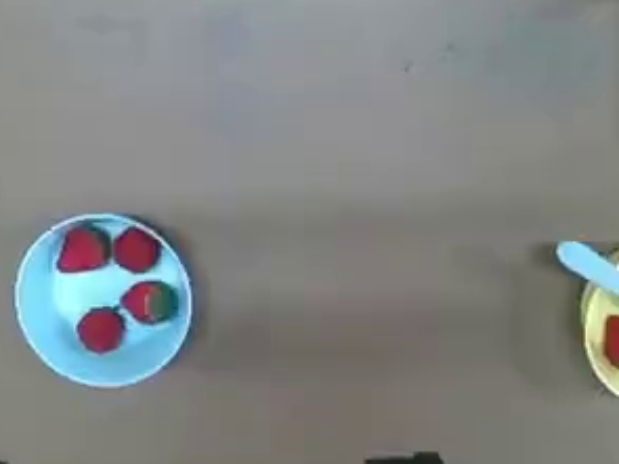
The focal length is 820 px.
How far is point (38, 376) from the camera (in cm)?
60.6
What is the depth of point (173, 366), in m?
0.600
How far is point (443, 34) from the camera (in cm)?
55.2
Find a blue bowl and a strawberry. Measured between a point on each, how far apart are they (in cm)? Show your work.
Blue bowl: pixel (53, 301), depth ~ 57.5 cm
Strawberry: pixel (150, 301), depth ~ 55.1 cm
Difference across the image ~ 7.1 cm
Depth difference = 57.5 - 55.1 = 2.4 cm
Total distance = sqrt(difference across the image**2 + depth difference**2) = sqrt(7.1**2 + 2.4**2) = 7.5 cm
